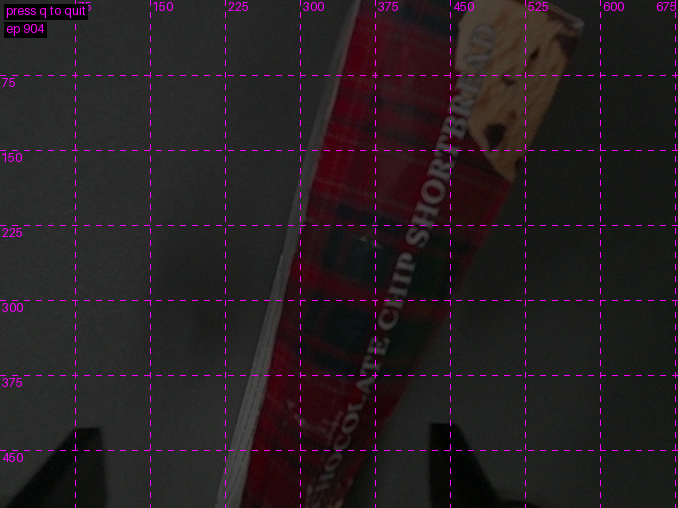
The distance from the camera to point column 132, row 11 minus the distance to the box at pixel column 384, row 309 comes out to 3.8 cm.
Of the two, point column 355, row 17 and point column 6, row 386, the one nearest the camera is point column 355, row 17.
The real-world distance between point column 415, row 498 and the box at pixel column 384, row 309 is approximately 11.6 cm.
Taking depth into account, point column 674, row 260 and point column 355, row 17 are 15.1 cm apart.
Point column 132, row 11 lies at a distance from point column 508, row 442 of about 19.1 cm.
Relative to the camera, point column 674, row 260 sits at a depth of 20.9 cm.
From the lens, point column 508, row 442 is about 21.8 cm away.
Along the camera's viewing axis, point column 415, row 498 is 21.8 cm out.
